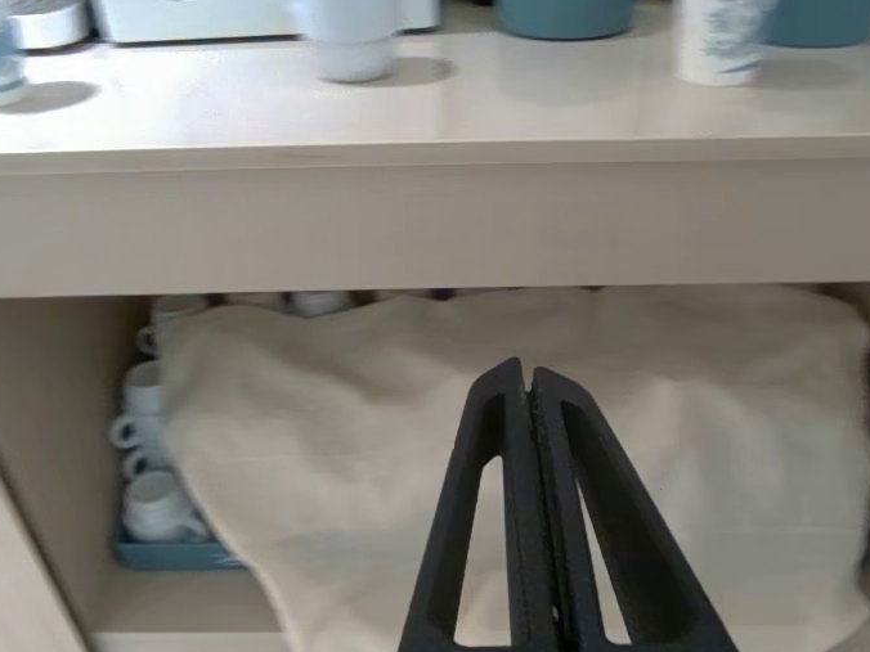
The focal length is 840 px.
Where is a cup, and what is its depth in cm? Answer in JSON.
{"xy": [342, 8], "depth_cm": 57.4}
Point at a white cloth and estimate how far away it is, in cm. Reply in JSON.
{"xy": [314, 400], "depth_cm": 82.8}
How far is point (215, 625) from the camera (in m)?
0.844
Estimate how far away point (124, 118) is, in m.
0.566
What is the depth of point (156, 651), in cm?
85.2
